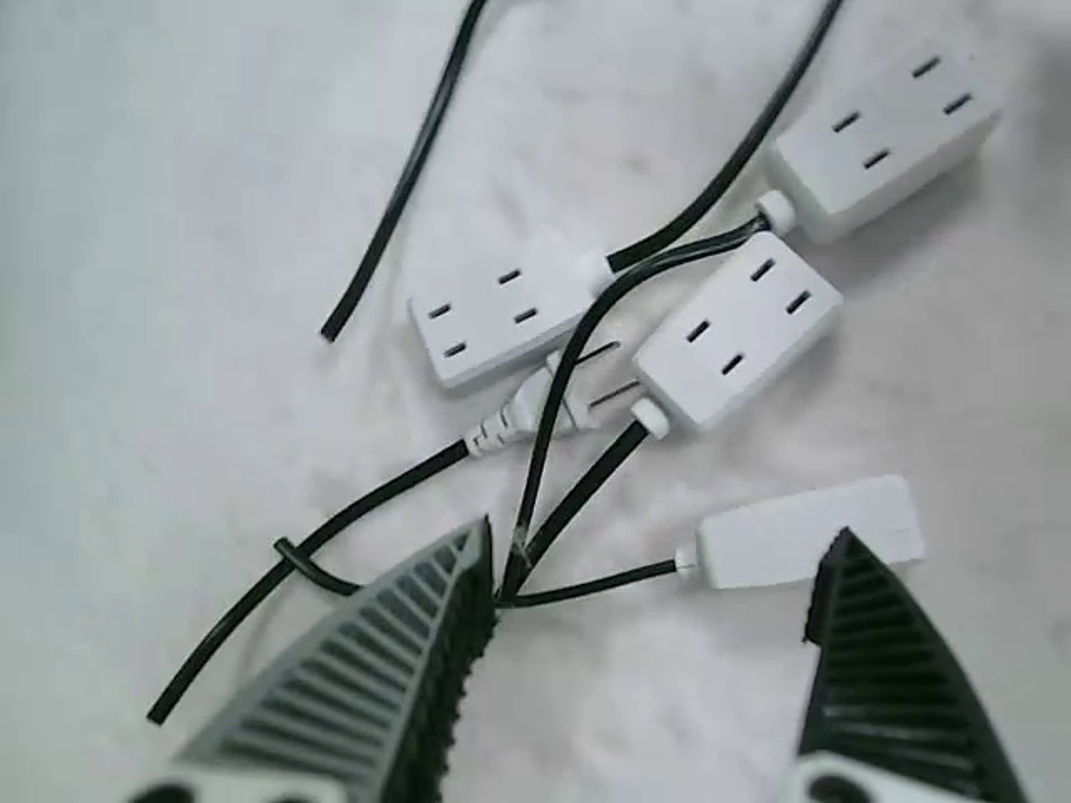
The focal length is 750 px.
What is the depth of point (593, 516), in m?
0.216
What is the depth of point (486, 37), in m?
0.239
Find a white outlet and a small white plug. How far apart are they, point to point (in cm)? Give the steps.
White outlet: pixel (486, 318), depth ≈ 20.7 cm
Small white plug: pixel (772, 542), depth ≈ 18.2 cm
Difference in the image plane ≈ 9.1 cm
Depth difference = 20.7 - 18.2 = 2.5 cm
Distance = sqrt(difference in the image plane^2 + depth difference^2) = sqrt(9.1^2 + 2.5^2) = 9.4 cm
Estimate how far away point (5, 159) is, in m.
0.297
